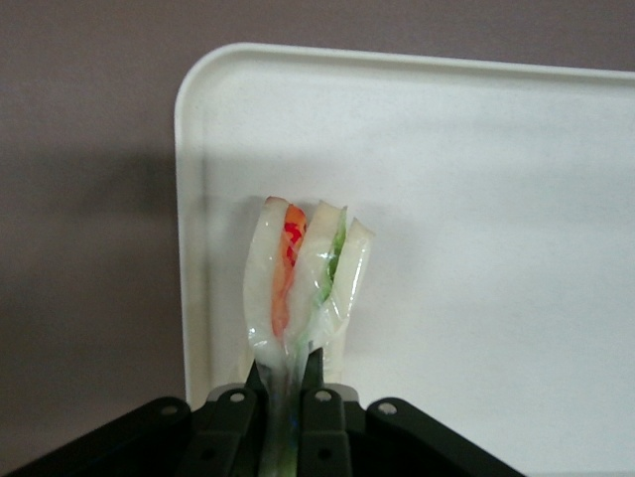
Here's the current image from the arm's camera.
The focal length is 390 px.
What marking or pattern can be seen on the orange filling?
Red patches
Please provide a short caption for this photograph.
Gripper holding a wrapped sandwich over a tray
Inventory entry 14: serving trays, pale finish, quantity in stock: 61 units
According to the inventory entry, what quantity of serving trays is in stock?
61 units
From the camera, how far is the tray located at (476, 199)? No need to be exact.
~20 cm
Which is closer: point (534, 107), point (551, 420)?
point (534, 107)
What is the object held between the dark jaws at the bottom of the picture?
A wrapped sandwich
